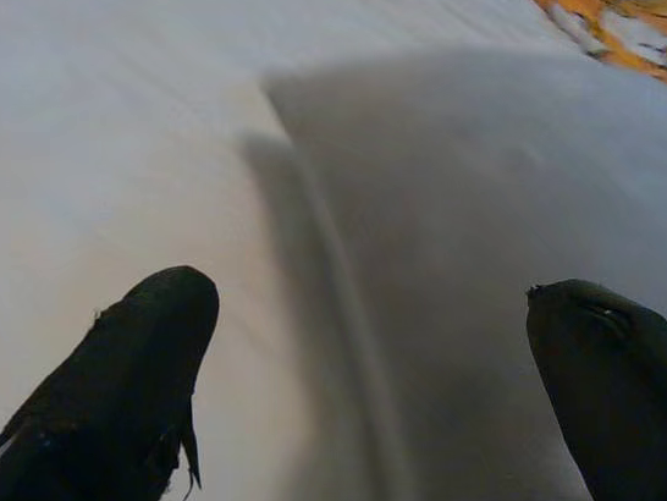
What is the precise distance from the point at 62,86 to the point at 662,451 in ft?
1.143

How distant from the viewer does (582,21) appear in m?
0.697

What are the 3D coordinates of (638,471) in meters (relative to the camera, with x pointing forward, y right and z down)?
(0.070, 0.042, 0.031)

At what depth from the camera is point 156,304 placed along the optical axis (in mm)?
81

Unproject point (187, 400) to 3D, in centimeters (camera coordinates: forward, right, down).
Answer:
(8.8, -2.6, 2.6)

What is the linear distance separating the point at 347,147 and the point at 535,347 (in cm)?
16.5

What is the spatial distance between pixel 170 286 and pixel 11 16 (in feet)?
1.182

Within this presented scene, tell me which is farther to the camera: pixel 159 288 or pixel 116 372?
pixel 159 288

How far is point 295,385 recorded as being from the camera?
22.0cm

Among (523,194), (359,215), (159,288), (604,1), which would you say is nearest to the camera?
(159,288)

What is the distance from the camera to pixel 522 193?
183 millimetres

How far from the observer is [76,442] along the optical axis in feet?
0.188

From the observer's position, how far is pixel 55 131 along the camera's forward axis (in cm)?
28.3

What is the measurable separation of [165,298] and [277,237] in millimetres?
193

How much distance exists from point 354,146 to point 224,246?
3.32 inches

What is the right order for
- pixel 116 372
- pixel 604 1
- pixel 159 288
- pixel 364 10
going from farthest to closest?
pixel 604 1 → pixel 364 10 → pixel 159 288 → pixel 116 372

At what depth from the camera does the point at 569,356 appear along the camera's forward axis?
0.087m

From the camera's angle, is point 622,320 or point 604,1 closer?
point 622,320

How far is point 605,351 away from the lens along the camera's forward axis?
0.252 ft

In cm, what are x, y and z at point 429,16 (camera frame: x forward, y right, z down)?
(56.0, 10.5, -25.7)

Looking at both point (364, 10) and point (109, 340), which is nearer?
point (109, 340)

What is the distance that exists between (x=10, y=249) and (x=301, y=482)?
16.4 cm

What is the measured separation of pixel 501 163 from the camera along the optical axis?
199 millimetres
